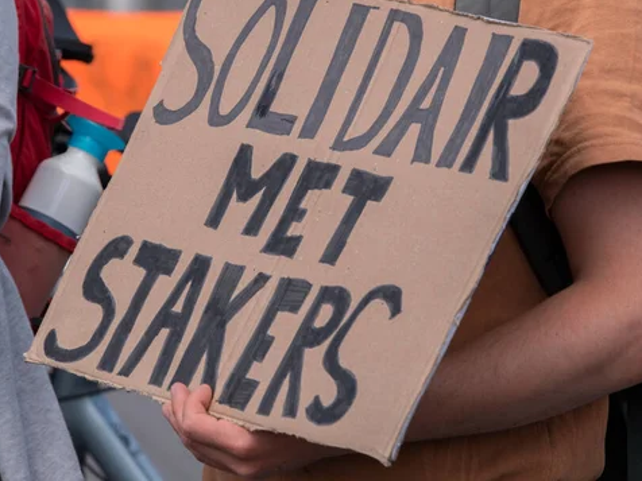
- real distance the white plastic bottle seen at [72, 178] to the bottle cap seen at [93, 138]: 0.09 m
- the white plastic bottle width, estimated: 0.08 m
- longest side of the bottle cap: 0.07 m
